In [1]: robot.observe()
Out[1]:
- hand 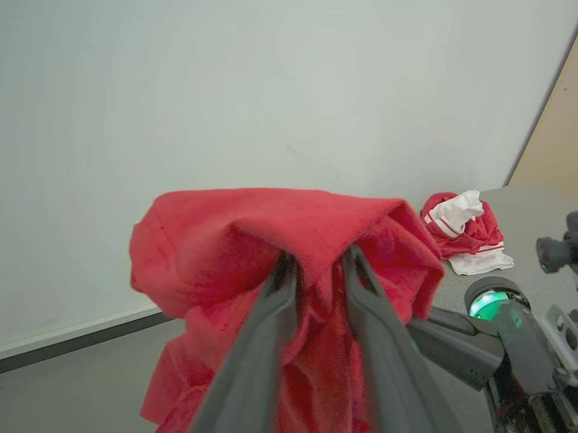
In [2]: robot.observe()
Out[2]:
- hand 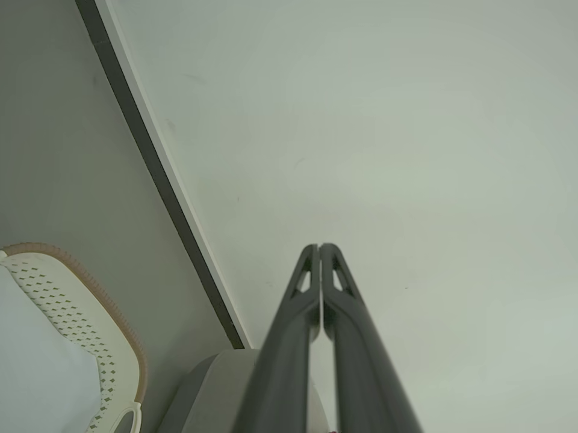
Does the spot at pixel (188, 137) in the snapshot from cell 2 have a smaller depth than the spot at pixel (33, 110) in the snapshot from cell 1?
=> Nope
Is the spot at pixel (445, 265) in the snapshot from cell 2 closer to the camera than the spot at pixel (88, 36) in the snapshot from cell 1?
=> Nope
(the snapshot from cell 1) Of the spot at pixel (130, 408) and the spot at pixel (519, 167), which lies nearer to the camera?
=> spot at pixel (130, 408)
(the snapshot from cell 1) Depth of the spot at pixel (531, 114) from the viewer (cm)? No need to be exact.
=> 132
